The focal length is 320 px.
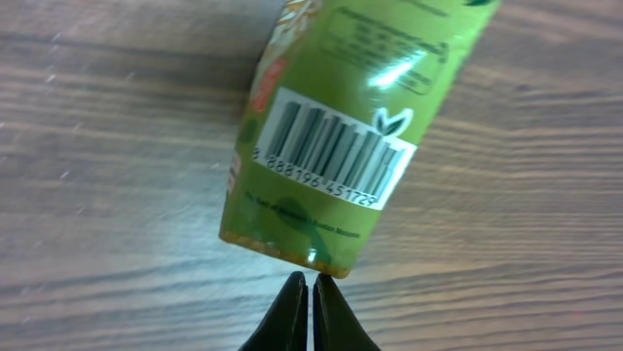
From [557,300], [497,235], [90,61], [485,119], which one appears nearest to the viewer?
[90,61]

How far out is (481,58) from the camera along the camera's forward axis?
0.127 m

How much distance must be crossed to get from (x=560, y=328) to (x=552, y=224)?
76 mm

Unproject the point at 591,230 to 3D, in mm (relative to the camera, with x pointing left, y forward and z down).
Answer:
(-148, 163, 29)

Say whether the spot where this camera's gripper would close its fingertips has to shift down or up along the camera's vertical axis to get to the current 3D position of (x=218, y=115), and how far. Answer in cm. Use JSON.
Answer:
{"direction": "up", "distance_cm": 5.8}

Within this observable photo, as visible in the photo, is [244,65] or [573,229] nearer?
[244,65]

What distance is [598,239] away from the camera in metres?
0.166

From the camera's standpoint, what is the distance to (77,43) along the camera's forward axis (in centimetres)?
11.1

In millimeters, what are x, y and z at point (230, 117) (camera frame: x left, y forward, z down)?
(31, 126, -22)

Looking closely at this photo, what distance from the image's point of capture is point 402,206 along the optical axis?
0.484 feet

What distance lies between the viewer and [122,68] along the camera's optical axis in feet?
0.379

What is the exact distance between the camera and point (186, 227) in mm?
141

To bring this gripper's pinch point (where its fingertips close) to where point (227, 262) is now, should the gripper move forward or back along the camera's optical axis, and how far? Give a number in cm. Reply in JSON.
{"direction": "forward", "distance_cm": 5.4}

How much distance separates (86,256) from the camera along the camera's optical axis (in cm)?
14.1

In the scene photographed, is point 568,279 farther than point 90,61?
Yes

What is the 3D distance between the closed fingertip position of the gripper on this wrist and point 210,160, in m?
0.068

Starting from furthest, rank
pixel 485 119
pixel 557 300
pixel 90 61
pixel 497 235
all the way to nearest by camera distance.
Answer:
pixel 557 300 → pixel 497 235 → pixel 485 119 → pixel 90 61

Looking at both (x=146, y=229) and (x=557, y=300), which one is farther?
(x=557, y=300)

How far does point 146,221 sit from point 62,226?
0.116ft

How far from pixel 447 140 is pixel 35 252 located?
0.188 meters

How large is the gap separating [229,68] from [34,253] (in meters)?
0.119

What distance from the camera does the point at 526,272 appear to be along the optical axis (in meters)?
0.169

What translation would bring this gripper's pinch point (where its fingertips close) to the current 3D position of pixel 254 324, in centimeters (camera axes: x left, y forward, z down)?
(2.8, 6.9, 4.3)

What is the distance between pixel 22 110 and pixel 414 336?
0.696ft

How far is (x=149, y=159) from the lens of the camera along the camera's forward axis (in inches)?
5.06

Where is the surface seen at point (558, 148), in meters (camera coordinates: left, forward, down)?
(-0.116, 0.145, -0.012)

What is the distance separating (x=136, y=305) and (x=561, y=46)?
222 millimetres
